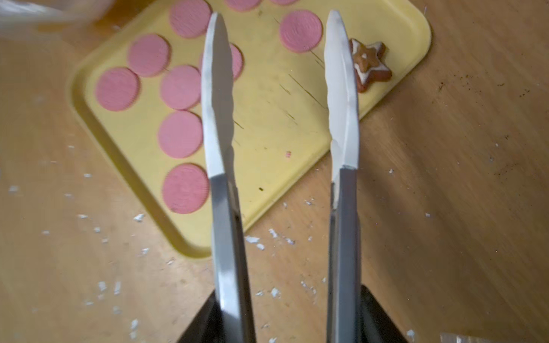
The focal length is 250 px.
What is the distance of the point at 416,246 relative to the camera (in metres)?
0.22

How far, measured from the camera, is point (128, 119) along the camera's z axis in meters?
0.25

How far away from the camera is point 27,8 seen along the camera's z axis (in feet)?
0.90

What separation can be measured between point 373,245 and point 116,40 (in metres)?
0.31

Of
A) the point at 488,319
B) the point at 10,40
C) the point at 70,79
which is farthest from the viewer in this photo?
the point at 10,40

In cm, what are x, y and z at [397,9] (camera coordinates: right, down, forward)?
(12.4, -15.2, 24.2)

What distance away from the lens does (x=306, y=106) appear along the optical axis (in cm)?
23.8

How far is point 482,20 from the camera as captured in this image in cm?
23.6

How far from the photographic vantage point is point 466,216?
217 millimetres

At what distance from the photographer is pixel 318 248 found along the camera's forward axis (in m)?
0.22

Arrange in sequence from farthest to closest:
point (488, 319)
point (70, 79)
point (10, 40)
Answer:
point (10, 40) > point (70, 79) > point (488, 319)

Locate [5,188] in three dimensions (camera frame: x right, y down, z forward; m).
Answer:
(-0.257, 0.014, 0.253)

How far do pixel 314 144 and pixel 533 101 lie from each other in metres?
0.21

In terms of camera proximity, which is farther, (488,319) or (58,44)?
(58,44)

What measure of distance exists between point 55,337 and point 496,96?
0.44 m

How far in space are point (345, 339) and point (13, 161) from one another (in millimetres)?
333

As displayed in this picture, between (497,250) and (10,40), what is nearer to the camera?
(497,250)

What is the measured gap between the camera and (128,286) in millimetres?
233

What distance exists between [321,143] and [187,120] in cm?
12.9

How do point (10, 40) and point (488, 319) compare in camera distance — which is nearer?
point (488, 319)

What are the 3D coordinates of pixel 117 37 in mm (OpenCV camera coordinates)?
(-156, -126, 252)

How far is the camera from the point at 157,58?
0.827 ft

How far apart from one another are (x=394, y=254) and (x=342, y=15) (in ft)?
0.72
